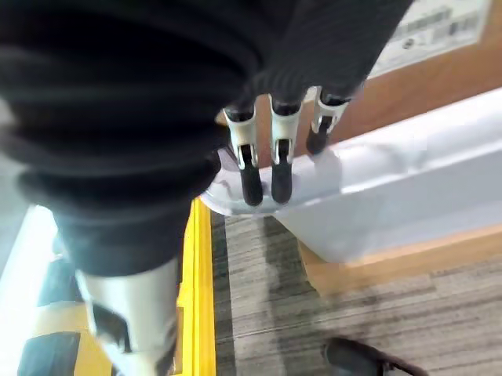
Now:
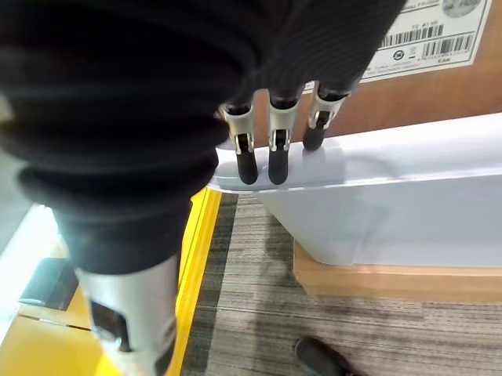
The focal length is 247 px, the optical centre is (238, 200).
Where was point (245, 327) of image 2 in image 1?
[268, 348]
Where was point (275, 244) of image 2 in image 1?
[275, 255]
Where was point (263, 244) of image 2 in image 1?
[263, 257]
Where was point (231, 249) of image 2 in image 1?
[232, 272]
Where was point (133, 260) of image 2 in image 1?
on the gripper
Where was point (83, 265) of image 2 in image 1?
on the gripper
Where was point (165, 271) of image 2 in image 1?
on the gripper
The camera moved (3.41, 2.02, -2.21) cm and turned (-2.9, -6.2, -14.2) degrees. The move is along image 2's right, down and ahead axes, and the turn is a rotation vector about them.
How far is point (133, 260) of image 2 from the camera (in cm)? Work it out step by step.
Same point in image 1: it moves with the camera, so can't triangulate
Depth: about 6.2 cm
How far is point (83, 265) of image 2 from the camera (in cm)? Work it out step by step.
Same point in image 1: it moves with the camera, so can't triangulate
Depth: about 6.4 cm
